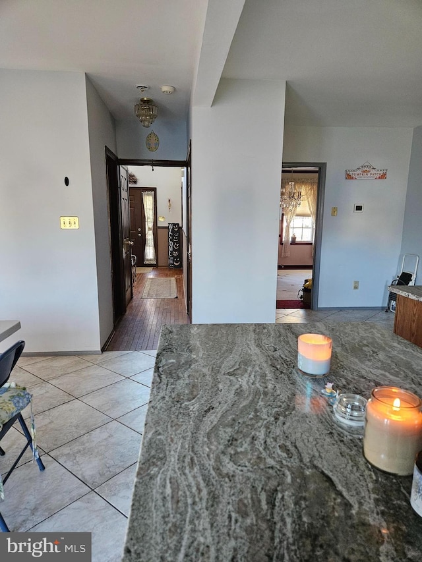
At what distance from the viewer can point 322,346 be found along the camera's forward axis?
3.35 feet

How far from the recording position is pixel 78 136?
3.04 m

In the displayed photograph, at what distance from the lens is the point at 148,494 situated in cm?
61

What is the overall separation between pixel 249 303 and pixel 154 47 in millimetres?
2291

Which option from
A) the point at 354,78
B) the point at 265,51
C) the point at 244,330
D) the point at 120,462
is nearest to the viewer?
the point at 244,330

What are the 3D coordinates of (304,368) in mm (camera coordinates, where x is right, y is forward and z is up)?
(289, 1050, -272)

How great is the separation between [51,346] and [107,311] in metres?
0.69

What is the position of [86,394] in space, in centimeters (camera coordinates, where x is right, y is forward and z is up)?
(-96, 261, -87)

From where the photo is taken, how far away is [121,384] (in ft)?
9.05

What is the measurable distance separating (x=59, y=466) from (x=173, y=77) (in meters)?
3.11

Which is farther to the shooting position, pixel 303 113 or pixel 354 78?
pixel 303 113

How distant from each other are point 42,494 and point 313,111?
4.32 meters

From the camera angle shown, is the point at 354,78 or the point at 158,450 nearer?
the point at 158,450

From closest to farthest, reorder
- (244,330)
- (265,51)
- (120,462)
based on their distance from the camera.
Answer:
(244,330) → (120,462) → (265,51)

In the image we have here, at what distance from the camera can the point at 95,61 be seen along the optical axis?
2.73m

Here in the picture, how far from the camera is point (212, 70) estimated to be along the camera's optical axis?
7.48ft

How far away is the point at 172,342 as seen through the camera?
1.33 metres

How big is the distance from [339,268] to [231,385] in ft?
14.8

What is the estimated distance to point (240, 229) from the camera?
3.27m

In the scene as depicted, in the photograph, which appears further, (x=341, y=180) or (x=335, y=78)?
(x=341, y=180)

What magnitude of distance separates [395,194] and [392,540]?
5.24 metres

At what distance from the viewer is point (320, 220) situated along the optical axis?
4.94 m

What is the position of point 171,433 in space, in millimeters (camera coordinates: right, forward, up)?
(-90, 781, -351)
